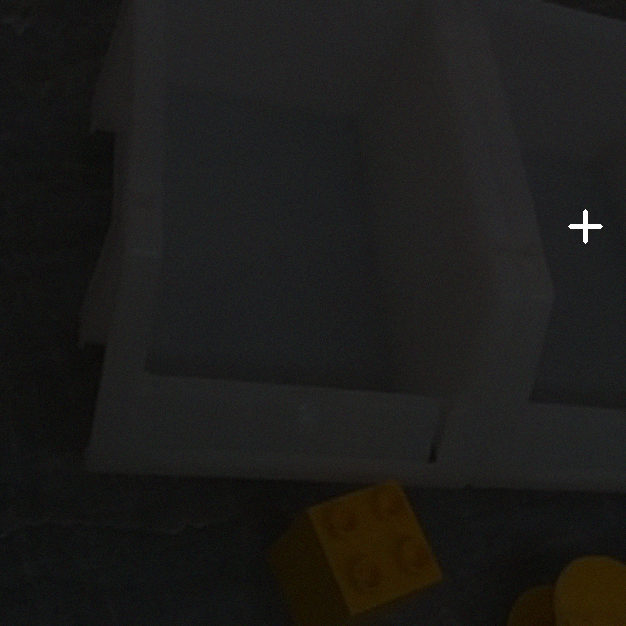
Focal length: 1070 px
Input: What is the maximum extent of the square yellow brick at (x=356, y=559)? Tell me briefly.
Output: 4.7 cm or so.
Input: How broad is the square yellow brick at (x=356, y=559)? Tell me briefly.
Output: 3.2 cm, roughly.
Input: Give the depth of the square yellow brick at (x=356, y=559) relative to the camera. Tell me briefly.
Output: That's 29.7 cm.
